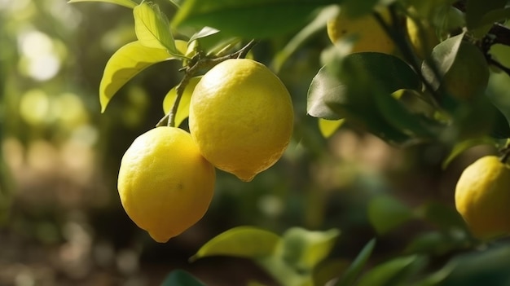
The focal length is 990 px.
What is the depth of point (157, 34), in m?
0.612
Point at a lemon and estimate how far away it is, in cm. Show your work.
Pixel: (241, 117)
Edge pixels: (233, 59), (251, 179)
Size in pixels = √((251 − 233)² + (179 − 59)²) = 121 px
Actual size ≈ 7.1 cm
Distance from the camera = focal length × actual size ÷ size in pixels = 990 × 7.1 ÷ 121 = 58.1 cm
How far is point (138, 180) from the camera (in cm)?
59.4
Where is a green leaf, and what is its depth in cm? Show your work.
Pixel: (240, 244)
Edge pixels: (190, 258), (279, 239)
Size in pixels = √((279 − 190)² + (258 − 239)²) = 91 px
Actual size ≈ 7.3 cm
Distance from the camera = focal length × actual size ÷ size in pixels = 990 × 7.3 ÷ 91 = 79.4 cm
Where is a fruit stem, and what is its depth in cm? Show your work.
Pixel: (193, 70)
Edge pixels: (156, 125), (255, 40)
Size in pixels = √((255 − 156)² + (125 − 40)²) = 130 px
Actual size ≈ 8.3 cm
Distance from the camera = focal length × actual size ÷ size in pixels = 990 × 8.3 ÷ 130 = 63.2 cm
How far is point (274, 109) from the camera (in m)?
0.573
